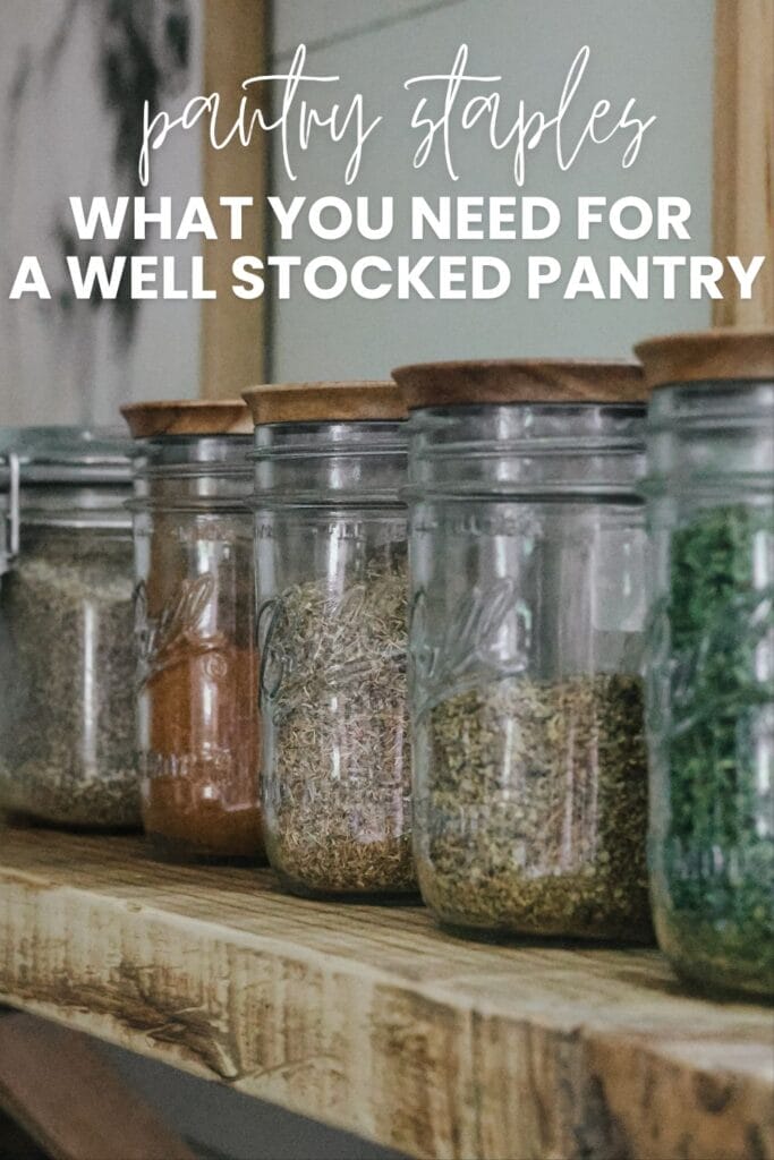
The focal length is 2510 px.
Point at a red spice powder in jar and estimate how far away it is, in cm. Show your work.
Position in the image: (196, 632)
Endpoints: (189, 402), (203, 859)
Size in the image = sqrt((203 - 189)**2 + (859 - 402)**2) = 457 px
Real size ~ 16.2 cm
Distance = focal length * real size / size in the image = 2510 * 16.2 / 457 = 89.0 cm
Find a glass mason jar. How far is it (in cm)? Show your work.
Position in the image: (529, 645)
Endpoints: (520, 363), (538, 932)
Size in the image = sqrt((538 - 520)**2 + (932 - 363)**2) = 569 px
Real size ~ 16.7 cm
Distance = focal length * real size / size in the image = 2510 * 16.7 / 569 = 73.7 cm
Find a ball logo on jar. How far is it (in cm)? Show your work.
Position in the image: (469, 639)
Endpoints: (411, 673), (528, 606)
Size in the image = sqrt((528 - 411)**2 + (673 - 606)**2) = 135 px
Real size ~ 4.0 cm
Distance = focal length * real size / size in the image = 2510 * 4.0 / 135 = 74.4 cm
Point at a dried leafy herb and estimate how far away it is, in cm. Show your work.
Position in the image: (339, 733)
Endpoints: (336, 893), (374, 560)
Size in the image = sqrt((374 - 336)**2 + (893 - 560)**2) = 335 px
Real size ~ 10.7 cm
Distance = focal length * real size / size in the image = 2510 * 10.7 / 335 = 80.2 cm
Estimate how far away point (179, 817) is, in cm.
88.2
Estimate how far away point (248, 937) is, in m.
0.734
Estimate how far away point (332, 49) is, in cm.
116.2
